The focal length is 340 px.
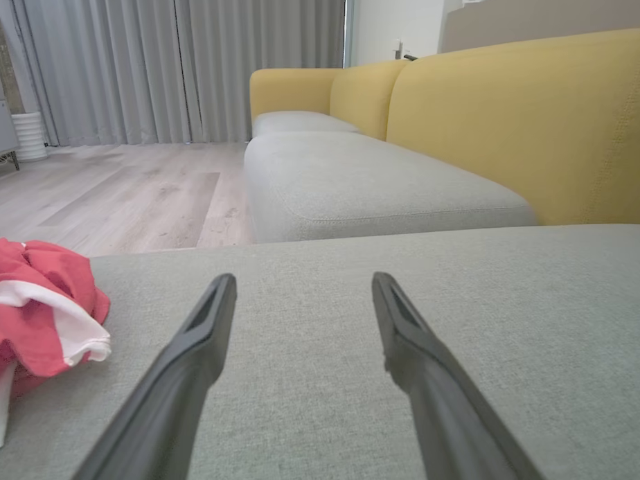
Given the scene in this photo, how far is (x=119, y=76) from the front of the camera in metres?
3.158

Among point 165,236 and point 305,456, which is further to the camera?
point 165,236

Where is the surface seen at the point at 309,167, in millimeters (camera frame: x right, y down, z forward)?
(-29, -187, 881)

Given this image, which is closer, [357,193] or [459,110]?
[357,193]

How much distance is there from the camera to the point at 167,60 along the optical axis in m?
3.202

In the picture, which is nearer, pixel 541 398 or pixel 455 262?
pixel 541 398

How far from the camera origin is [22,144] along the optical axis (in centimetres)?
250.1

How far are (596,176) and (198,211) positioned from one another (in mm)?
1469

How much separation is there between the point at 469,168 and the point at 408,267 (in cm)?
82.0

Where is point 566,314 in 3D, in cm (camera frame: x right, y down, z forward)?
(20.3, 6.2, 28.2)

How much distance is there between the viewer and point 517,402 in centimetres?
20.3

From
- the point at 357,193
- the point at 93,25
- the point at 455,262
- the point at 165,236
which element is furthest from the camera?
the point at 93,25

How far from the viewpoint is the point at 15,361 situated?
0.630 ft

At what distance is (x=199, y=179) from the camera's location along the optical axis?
2147 millimetres

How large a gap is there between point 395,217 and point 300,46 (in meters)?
3.351

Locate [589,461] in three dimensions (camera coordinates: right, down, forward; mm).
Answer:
(143, 117, 173)

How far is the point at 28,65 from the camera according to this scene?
295.4 centimetres

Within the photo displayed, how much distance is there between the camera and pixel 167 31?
122.64 inches

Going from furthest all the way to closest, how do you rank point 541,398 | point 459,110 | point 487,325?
point 459,110 > point 487,325 > point 541,398

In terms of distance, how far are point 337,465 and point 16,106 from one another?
3.552 meters

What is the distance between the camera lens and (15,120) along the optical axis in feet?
7.895

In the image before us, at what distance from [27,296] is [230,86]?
143.08 inches

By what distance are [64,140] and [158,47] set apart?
52.12 inches
